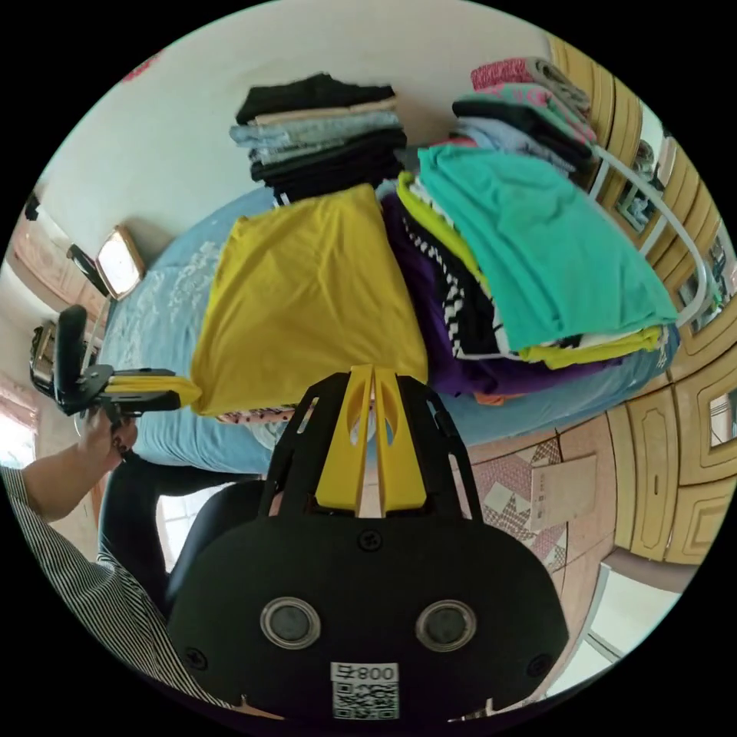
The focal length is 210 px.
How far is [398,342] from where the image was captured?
0.758ft

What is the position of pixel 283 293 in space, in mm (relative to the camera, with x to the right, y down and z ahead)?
(-116, -106, 258)

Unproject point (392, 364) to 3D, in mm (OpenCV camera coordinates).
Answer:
(23, -11, 228)

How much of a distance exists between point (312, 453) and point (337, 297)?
0.721ft

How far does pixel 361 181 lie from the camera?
382mm

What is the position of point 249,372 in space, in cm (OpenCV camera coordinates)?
(-14.3, -0.2, 22.8)

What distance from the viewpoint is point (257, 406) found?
0.225 m

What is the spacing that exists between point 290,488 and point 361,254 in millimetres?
291

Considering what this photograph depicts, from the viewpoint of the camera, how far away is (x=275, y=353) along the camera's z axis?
232mm

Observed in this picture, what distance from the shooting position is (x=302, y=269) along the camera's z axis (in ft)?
0.899

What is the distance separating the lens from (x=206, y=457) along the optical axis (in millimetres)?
271

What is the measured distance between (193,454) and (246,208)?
78.3 centimetres

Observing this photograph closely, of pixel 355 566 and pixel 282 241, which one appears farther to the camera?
pixel 282 241

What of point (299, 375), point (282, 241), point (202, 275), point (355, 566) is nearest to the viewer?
point (355, 566)

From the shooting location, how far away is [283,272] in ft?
0.894

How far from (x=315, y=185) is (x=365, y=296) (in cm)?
37.7

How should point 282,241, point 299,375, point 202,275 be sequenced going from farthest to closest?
point 202,275
point 282,241
point 299,375

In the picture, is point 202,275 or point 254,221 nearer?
point 254,221

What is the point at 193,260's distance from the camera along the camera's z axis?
51.2cm

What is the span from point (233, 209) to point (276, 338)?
792mm

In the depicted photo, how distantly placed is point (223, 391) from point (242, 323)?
9.1cm

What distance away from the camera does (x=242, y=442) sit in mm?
267

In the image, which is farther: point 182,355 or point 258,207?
point 258,207
